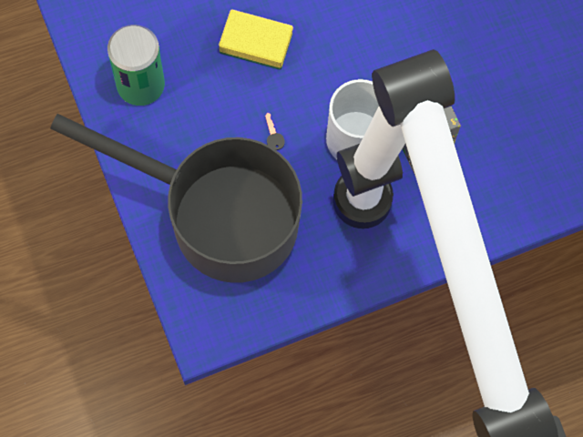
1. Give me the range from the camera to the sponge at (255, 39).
1.89 m
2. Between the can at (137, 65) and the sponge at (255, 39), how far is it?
0.20 m
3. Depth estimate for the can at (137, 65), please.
1.77 m
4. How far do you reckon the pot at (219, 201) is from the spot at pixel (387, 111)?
0.51 m
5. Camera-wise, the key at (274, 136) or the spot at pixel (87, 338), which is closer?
the key at (274, 136)
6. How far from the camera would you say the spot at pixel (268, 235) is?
1.82 m
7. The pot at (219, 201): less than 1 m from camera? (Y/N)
N
